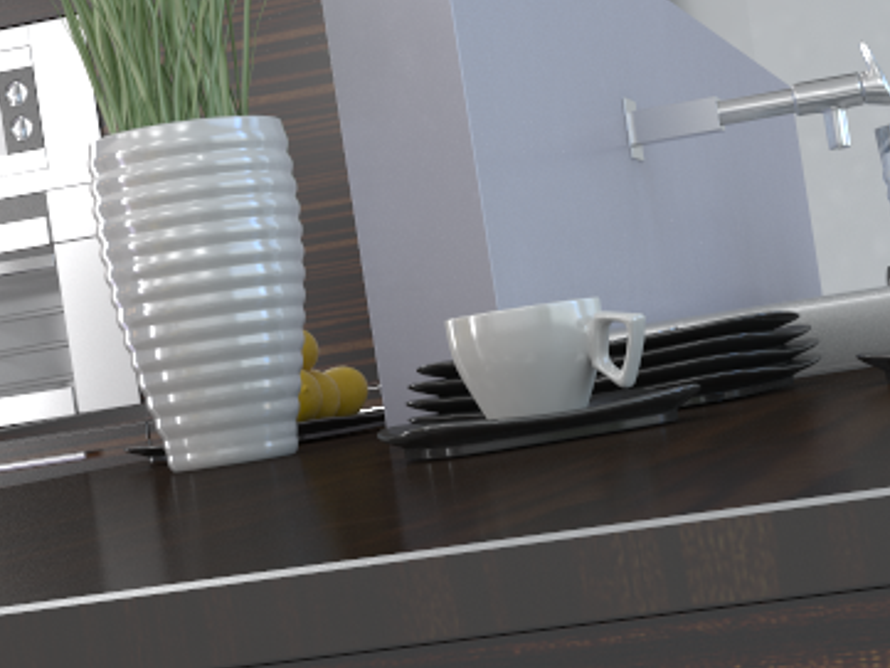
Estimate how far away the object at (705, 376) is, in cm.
134.9
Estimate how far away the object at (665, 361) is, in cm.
134.9
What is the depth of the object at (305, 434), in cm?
200.0
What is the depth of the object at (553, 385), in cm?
108.8
